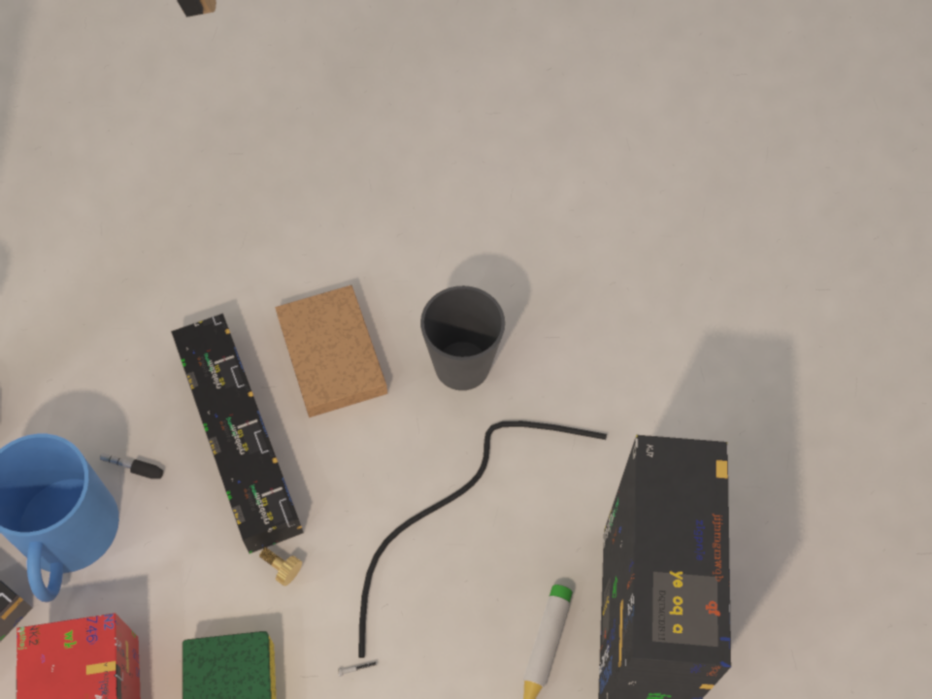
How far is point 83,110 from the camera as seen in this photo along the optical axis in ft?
3.930

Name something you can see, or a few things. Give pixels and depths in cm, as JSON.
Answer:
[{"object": "plug", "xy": [135, 466], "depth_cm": 101.4}]

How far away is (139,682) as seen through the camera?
94.2 centimetres

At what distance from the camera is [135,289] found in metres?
1.105

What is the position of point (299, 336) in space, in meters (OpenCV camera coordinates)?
(-0.146, -0.011, 1.062)

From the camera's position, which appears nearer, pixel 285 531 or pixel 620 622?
pixel 620 622

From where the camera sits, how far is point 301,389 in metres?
1.038

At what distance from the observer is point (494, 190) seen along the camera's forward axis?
3.798 feet

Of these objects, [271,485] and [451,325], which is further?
[451,325]

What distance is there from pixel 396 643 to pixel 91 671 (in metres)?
0.231

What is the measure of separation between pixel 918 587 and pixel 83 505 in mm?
664

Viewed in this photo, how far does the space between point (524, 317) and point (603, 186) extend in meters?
0.163

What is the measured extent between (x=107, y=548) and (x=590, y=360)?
1.443 feet

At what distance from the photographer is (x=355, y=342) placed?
106.0 centimetres

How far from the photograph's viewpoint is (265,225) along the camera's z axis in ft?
3.733

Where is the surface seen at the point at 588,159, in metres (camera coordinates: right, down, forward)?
(0.119, -0.184, 1.175)

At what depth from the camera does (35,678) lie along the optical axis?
34.36 inches

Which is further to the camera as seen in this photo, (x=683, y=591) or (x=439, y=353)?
(x=439, y=353)
